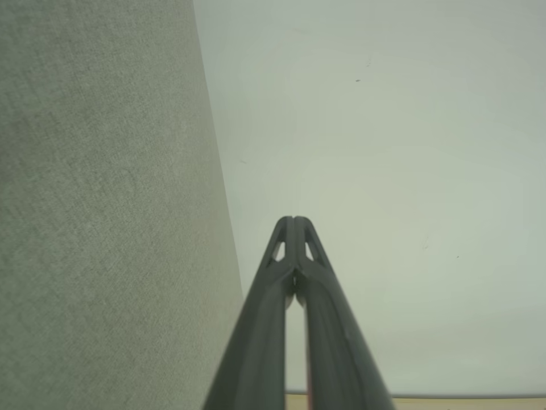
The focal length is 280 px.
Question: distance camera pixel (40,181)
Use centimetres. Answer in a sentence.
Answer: Pixel (40,181) is at a depth of 13.8 cm.

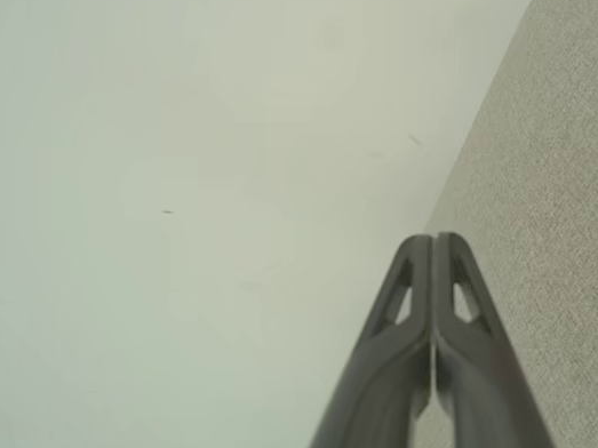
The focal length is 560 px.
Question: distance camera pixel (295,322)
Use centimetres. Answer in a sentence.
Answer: Pixel (295,322) is at a depth of 70.3 cm.

